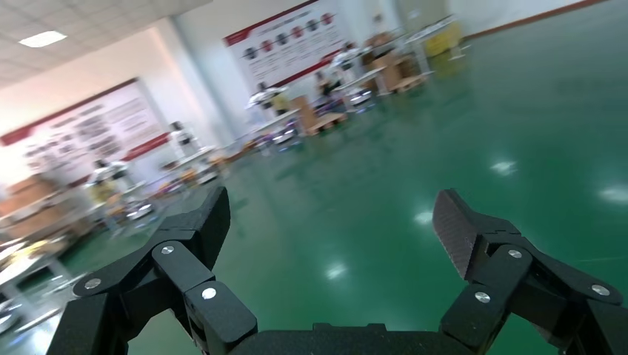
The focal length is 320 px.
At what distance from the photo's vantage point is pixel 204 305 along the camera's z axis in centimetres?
8.3

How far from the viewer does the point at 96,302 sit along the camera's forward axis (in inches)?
3.34

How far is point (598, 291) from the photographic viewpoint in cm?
9.1

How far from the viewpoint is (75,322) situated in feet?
0.259
